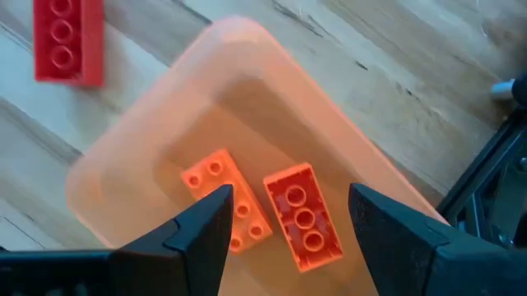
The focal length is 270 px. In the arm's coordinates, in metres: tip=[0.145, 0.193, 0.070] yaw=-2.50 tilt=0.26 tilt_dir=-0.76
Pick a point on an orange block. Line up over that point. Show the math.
Orange block: at (291, 185)
Where the gripper would land: (290, 175)
Error right in the image: about 0.001 m
Error up in the image: about -0.006 m
Image right, in the arm's axes = (cos(yaw), sin(yaw)) = (cos(-2.50), sin(-2.50)) = (-0.801, -0.598)
Image up, in the arm's axes = (-sin(yaw), cos(yaw)) = (0.598, -0.801)
Move = error right * image right + error up * image up = 0.001 * (-0.801, -0.598) + (-0.006) * (0.598, -0.801) = (-0.004, 0.004) m
Goal = tip + move = (0.145, 0.193) + (-0.004, 0.004) = (0.141, 0.197) m
Length of the move = sqrt((-0.004)^2 + 0.004^2) = 0.006 m
Lined up before the move (within 0.02 m)? 0.006 < 0.02, so yes
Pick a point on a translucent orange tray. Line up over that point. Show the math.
Translucent orange tray: at (235, 99)
Where the gripper would land: (290, 175)
Error right in the image: about -0.039 m
Error up in the image: about 0.045 m
Image right, in the arm's axes = (cos(yaw), sin(yaw)) = (cos(-2.50), sin(-2.50)) = (-0.801, -0.598)
Image up, in the arm's axes = (-sin(yaw), cos(yaw)) = (0.598, -0.801)
Move = error right * image right + error up * image up = -0.039 * (-0.801, -0.598) + 0.045 * (0.598, -0.801) = (0.058, -0.013) m
Goal = tip + move = (0.145, 0.193) + (0.058, -0.013) = (0.203, 0.180) m
Length of the move = sqrt(0.058^2 + (-0.013)^2) = 0.059 m
Lined up before the move (within 0.02 m)? 0.059 >= 0.02, so no
